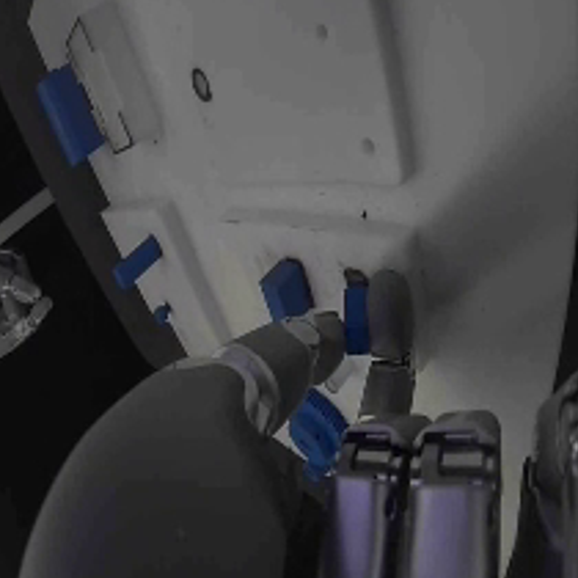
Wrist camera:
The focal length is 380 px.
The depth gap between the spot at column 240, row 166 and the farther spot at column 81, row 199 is 13 inches.
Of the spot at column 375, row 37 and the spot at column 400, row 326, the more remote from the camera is the spot at column 400, row 326.
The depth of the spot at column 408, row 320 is 5 inches.
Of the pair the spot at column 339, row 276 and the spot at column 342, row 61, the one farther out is the spot at column 339, row 276.
